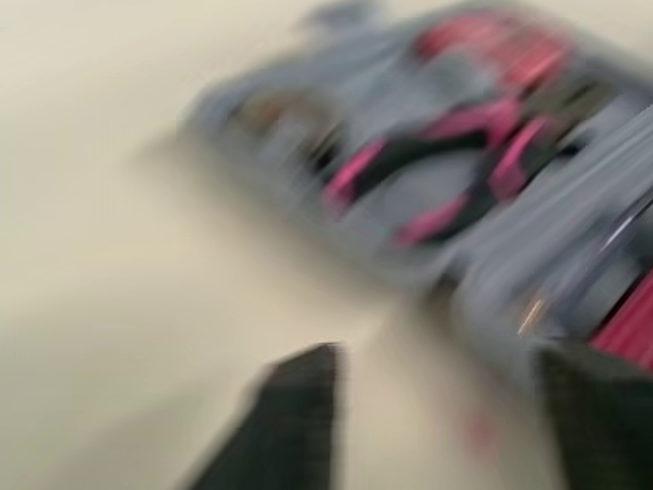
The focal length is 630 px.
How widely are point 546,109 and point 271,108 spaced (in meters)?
0.110

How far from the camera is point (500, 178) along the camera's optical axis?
21.7cm

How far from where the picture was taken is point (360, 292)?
0.187 meters

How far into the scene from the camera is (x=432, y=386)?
162 millimetres

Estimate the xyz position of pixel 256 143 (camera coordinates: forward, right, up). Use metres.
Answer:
(0.222, -0.023, 0.034)

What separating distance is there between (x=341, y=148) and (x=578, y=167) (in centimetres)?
8.5

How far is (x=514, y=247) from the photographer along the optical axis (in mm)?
187

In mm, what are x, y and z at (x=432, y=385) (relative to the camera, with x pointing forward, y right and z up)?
(162, 28, -37)

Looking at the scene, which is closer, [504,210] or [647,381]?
[647,381]

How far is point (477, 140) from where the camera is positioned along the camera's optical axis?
24.0 centimetres

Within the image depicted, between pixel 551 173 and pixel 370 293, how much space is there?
3.32 inches

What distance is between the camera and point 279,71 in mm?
264

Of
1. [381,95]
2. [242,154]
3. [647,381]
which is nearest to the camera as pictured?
[647,381]

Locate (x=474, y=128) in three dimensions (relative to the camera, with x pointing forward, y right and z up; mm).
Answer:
(239, 56, 43)

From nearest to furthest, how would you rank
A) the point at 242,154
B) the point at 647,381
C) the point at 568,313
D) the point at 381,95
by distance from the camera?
the point at 647,381 → the point at 568,313 → the point at 242,154 → the point at 381,95

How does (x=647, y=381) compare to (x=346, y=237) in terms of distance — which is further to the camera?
(x=346, y=237)

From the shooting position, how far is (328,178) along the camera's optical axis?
0.213 metres

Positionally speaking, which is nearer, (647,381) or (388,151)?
(647,381)

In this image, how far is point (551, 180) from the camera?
0.704 feet

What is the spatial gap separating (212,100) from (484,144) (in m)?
0.102

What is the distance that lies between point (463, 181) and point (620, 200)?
55 millimetres

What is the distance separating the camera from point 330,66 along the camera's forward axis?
0.277 meters

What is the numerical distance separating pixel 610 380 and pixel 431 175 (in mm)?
157
